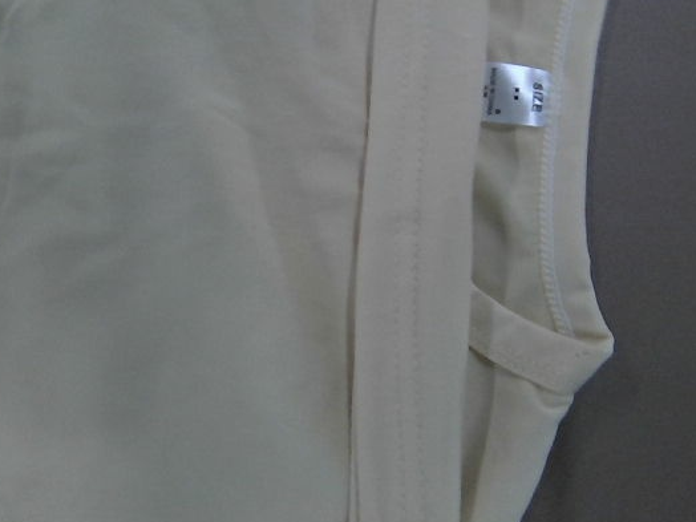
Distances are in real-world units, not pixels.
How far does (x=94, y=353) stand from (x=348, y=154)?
0.107m

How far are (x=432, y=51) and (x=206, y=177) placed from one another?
86 mm

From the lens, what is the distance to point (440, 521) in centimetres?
19.3

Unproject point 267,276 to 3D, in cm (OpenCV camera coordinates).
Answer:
(-2.6, 0.5, 20.3)

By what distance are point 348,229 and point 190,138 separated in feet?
0.196

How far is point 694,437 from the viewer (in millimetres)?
202

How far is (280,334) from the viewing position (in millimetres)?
202

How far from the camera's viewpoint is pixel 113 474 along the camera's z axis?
20.2 centimetres

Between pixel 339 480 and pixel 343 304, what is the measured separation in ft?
0.184

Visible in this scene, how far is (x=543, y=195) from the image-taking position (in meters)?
0.207

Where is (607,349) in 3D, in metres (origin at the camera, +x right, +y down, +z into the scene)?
(0.083, 0.029, 0.195)

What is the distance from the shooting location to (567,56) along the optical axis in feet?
0.684

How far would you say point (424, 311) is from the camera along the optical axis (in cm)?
20.0

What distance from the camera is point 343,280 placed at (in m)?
0.204

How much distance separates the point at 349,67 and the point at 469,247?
7.4 centimetres

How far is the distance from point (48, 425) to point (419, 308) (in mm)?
128

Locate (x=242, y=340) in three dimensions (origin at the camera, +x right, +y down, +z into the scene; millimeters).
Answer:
(-34, 26, 201)

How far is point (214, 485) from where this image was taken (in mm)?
199
